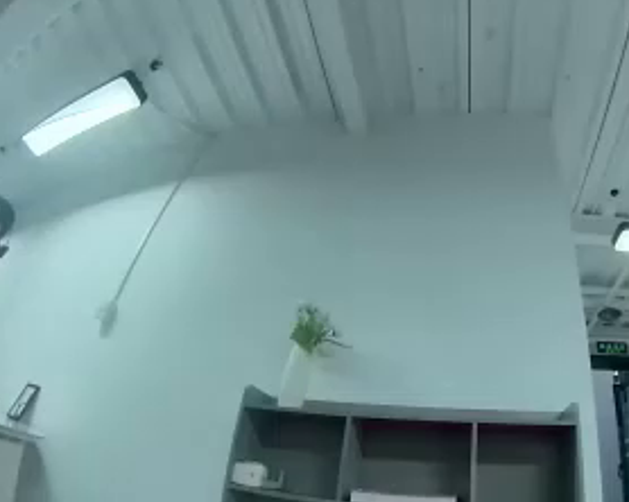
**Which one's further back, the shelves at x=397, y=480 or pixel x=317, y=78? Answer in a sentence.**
Pixel x=317, y=78 is the farther one.

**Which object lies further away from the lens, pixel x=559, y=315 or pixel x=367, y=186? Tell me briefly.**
Farther: pixel x=367, y=186

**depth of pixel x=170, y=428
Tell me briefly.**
Maybe 112.6cm.

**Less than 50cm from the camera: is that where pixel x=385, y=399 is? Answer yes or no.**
No.

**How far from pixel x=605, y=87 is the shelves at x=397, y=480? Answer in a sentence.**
They're about 195.9cm apart.

